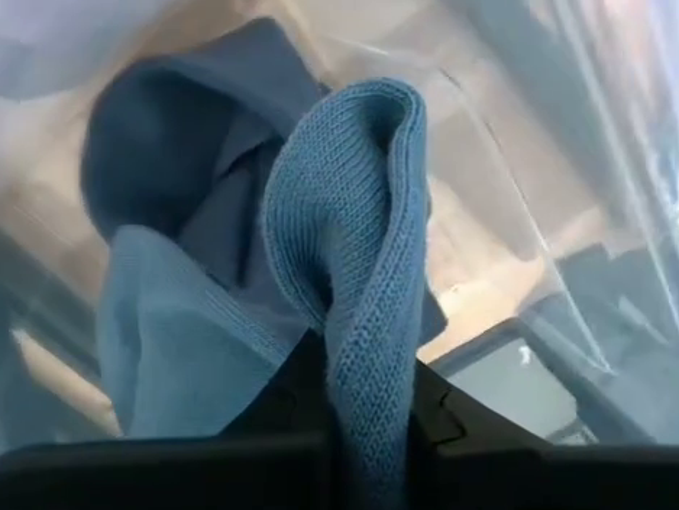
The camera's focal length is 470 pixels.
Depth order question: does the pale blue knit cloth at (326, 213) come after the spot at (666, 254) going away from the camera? no
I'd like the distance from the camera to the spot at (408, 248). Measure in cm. 7.9 cm
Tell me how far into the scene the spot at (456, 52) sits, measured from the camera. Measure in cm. 20.8 cm
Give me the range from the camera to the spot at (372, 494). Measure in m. 0.068 m
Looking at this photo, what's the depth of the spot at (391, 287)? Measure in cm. 7.6 cm
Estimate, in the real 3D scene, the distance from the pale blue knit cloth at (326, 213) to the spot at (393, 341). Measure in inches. 1.1 in
